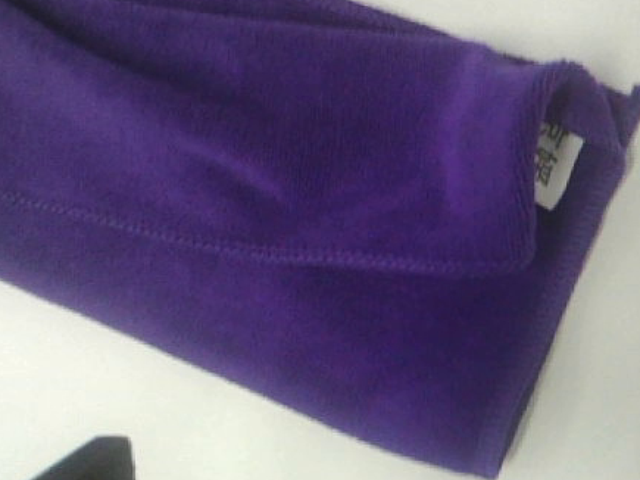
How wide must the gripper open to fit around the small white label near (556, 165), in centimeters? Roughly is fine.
I'd put it at 1 cm.
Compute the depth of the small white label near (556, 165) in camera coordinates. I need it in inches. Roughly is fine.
Close to 9 in.
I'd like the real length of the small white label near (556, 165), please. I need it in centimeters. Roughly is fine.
Roughly 2 cm.
